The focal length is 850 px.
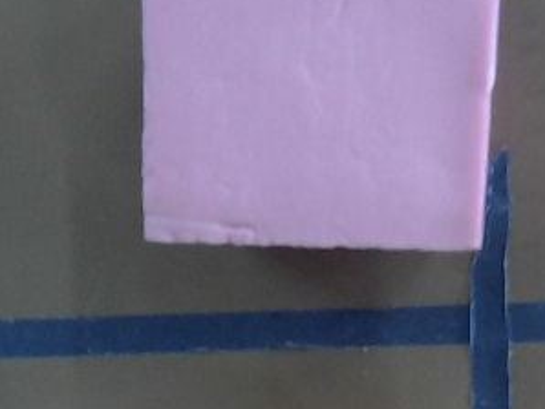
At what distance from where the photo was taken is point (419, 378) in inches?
8.04

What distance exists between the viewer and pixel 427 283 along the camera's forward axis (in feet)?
0.668

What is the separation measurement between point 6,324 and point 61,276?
0.060 ft

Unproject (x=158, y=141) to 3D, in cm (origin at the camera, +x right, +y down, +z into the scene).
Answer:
(-2.0, -1.1, 15.2)

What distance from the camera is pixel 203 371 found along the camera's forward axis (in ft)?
0.689

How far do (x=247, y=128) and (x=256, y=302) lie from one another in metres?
0.069

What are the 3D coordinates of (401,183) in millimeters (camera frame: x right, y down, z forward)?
(22, -4, 147)

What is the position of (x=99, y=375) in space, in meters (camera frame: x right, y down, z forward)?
(-0.043, 0.043, 0.213)

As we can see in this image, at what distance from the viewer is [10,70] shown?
21.4 centimetres

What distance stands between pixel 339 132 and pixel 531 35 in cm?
7.7

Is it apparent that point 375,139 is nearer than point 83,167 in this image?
Yes

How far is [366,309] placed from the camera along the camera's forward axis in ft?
0.674

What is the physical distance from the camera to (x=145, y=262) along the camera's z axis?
0.693ft

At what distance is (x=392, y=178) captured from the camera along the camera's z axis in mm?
147

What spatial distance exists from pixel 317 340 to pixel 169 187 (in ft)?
0.235

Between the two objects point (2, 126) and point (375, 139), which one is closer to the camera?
point (375, 139)

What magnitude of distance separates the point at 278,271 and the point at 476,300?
49 millimetres

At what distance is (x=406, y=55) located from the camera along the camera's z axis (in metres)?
0.146

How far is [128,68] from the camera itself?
8.30 inches
